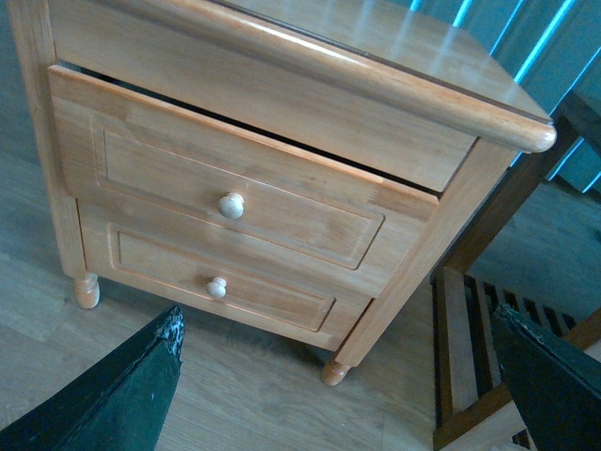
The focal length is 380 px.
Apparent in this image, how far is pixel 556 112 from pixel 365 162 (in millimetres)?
469

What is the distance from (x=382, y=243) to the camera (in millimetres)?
392

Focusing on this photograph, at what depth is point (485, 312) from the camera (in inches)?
30.31

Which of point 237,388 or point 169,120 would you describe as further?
point 237,388

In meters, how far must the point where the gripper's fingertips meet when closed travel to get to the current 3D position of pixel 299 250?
0.317

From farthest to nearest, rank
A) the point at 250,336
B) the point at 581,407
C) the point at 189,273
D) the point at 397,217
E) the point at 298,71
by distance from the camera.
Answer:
the point at 250,336
the point at 189,273
the point at 397,217
the point at 298,71
the point at 581,407

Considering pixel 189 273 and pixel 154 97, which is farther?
pixel 189 273

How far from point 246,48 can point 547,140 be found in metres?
0.248

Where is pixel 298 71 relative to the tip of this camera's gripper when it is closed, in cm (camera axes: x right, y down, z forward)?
(-1.0, -15.0, 20.0)

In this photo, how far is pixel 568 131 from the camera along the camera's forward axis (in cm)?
60.9

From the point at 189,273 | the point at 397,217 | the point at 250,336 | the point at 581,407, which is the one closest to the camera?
the point at 581,407

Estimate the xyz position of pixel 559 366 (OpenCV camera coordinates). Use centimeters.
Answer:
(5.3, 2.8, 7.6)

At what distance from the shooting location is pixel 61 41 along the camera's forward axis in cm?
32.2

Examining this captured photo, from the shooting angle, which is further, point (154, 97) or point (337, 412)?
point (337, 412)

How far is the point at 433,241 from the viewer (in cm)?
38.8

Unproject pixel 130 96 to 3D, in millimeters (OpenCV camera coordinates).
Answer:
(-155, -122, 337)

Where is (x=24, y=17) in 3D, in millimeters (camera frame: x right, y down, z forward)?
(-234, -180, 314)

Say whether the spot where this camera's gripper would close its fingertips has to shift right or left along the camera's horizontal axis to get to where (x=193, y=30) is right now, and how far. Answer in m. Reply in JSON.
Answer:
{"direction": "left", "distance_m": 0.092}

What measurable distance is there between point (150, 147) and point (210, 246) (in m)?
0.132

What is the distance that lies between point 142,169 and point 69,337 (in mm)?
339

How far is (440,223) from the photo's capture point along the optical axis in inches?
14.64

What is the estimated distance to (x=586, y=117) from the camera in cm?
53.0

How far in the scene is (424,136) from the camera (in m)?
0.318

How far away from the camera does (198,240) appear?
43.9cm

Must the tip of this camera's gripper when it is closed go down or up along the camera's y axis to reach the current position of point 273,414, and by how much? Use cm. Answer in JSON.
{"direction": "down", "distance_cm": 25.6}

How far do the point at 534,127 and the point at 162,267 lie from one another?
43.3 cm

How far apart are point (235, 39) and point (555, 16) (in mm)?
1390
